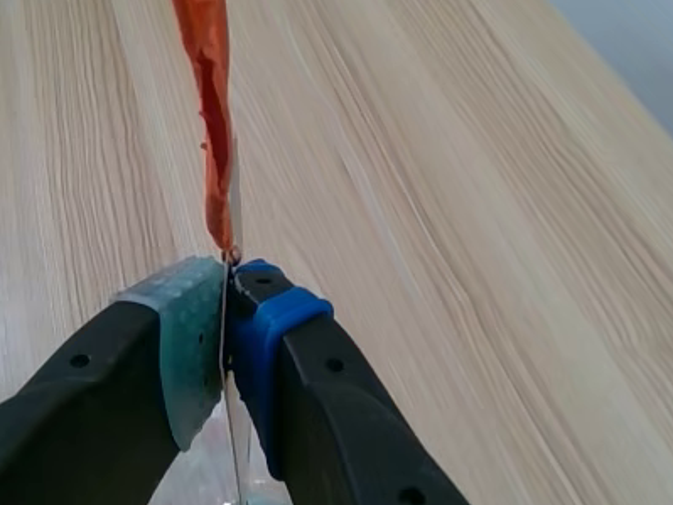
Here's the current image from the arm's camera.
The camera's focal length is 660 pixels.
Relative to the camera, is pixel (570, 384) farther off than pixel (307, 85)? Yes or no?
Answer:
No.
Pixel (641, 76) vs pixel (83, 184), which is nearer the lens?
Answer:
Pixel (83, 184).
From the camera, how far is pixel (611, 360)?
Answer:
Approximately 43.2 centimetres.
Quick check: how far is pixel (570, 384) from pixel (188, 350)?
Answer:
Approximately 36.3 centimetres.
What's the z-distance of pixel (188, 350) from the camera?
Answer:
Approximately 10.8 centimetres.
Depth of pixel (154, 463) from the viewer?
Answer:
Approximately 10.1 centimetres.
how far is pixel (154, 463) from pixel (611, 360) in real life
Answer:
Approximately 39.1 centimetres.
